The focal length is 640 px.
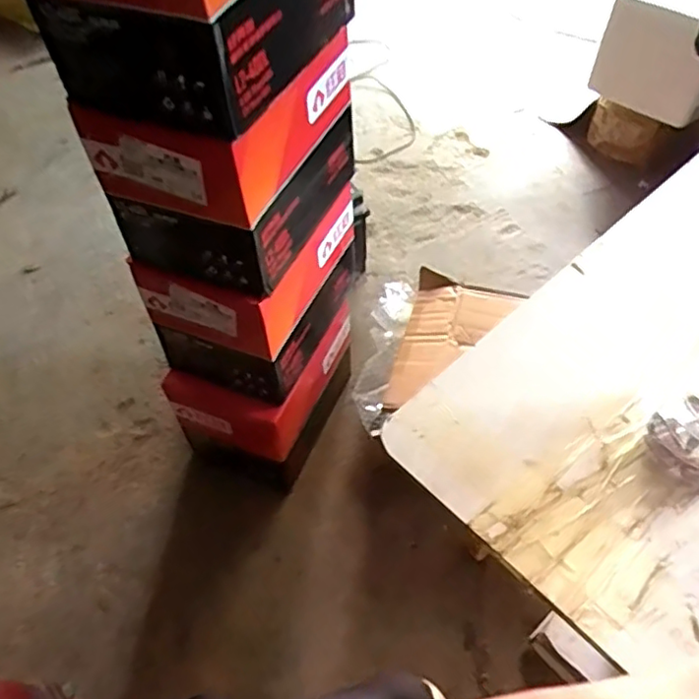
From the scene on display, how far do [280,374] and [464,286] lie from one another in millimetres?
373

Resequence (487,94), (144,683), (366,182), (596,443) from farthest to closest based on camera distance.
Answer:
1. (487,94)
2. (366,182)
3. (144,683)
4. (596,443)

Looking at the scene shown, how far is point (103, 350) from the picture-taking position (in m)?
1.16

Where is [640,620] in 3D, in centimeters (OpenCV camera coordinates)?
(20.4, 19.0, 44.7)

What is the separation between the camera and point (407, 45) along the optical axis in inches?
63.63

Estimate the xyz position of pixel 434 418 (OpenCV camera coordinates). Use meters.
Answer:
(0.074, 0.060, 0.551)

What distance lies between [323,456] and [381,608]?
0.25 meters

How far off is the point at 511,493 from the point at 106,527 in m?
0.75

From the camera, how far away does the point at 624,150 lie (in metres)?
1.38

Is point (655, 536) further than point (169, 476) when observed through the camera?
No

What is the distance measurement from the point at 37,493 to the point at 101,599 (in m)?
0.21

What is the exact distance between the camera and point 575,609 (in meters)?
0.45

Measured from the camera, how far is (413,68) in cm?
159.6

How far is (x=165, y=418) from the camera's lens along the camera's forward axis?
3.692ft

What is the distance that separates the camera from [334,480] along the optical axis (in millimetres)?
1012

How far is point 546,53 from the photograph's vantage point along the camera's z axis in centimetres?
151.7

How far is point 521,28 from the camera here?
156.2cm

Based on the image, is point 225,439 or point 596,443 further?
point 225,439

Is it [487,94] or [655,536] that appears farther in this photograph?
[487,94]

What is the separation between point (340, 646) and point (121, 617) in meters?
0.31

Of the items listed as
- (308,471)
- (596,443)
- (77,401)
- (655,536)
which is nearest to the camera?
(655,536)

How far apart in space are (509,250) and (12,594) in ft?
3.40

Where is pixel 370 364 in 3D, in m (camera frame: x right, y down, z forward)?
(0.035, 0.025, 1.060)
